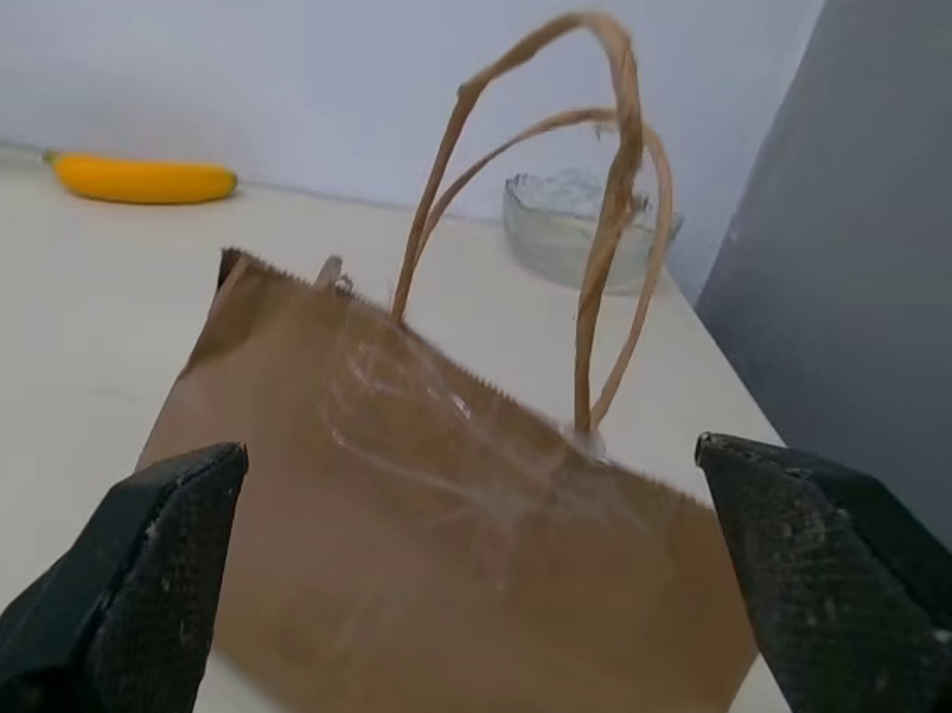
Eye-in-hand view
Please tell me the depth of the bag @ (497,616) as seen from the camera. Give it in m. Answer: 0.191 m from the camera.
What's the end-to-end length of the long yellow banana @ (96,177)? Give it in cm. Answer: It comes to about 15.5 cm.
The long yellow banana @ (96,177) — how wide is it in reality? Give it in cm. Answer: Approximately 3.8 cm.
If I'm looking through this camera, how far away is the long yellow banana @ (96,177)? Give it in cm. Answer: It's about 59.2 cm away.
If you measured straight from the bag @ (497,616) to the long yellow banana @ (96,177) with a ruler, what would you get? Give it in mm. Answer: approx 565 mm
